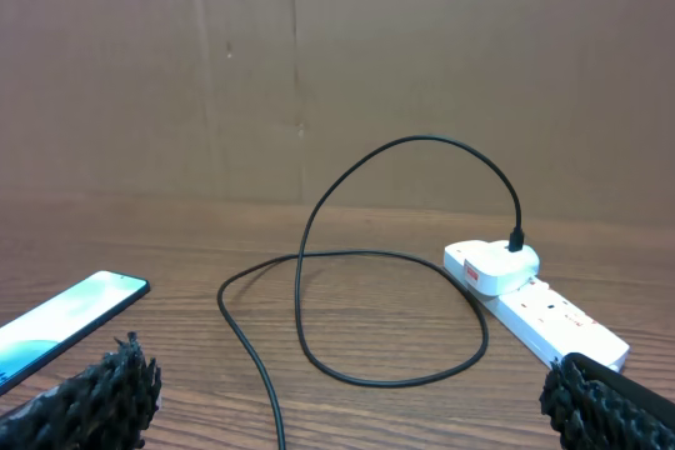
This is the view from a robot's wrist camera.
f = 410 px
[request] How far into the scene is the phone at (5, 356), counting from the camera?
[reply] Approx. 33.6 centimetres
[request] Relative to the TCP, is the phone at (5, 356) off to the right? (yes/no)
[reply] No
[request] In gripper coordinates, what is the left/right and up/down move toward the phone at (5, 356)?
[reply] 29.9 centimetres left and 17.0 centimetres down
